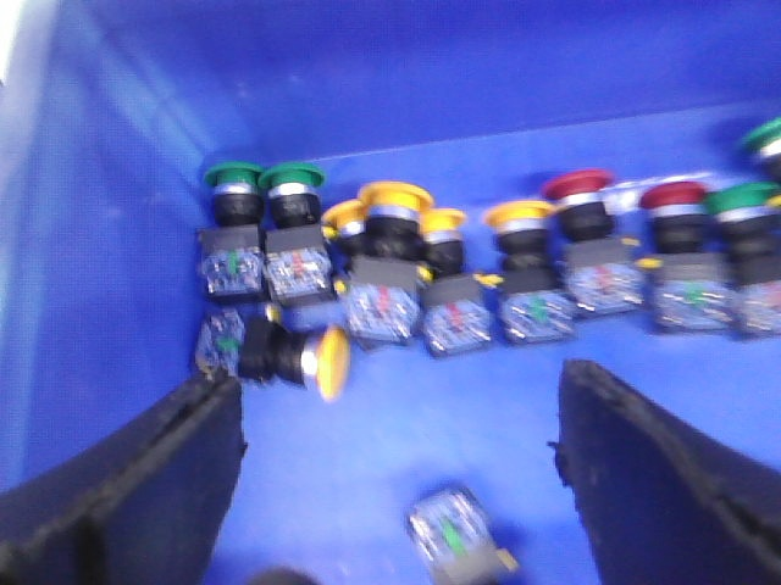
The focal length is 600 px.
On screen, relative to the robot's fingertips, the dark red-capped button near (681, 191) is higher.
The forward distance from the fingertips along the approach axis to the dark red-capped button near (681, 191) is 20.5 cm.
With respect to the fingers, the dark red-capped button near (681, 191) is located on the right.
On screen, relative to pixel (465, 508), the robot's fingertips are higher.
